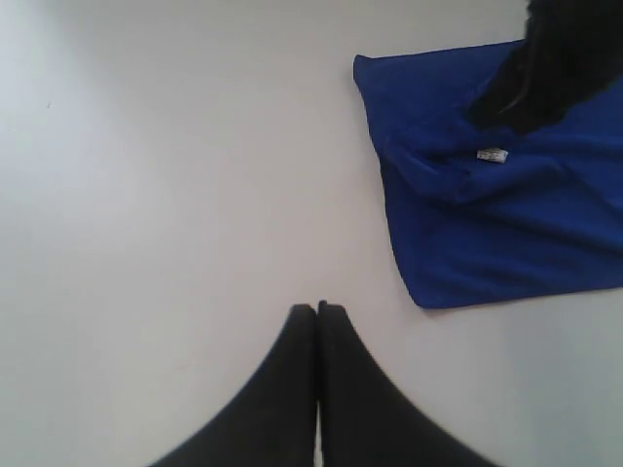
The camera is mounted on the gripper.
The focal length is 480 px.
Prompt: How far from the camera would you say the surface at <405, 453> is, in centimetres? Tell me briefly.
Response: The surface at <405, 453> lies at roughly 6.1 centimetres from the camera.

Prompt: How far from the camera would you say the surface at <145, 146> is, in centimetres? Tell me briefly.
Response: The surface at <145, 146> lies at roughly 50.8 centimetres from the camera.

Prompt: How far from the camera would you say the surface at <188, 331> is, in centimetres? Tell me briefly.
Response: The surface at <188, 331> lies at roughly 41.7 centimetres from the camera.

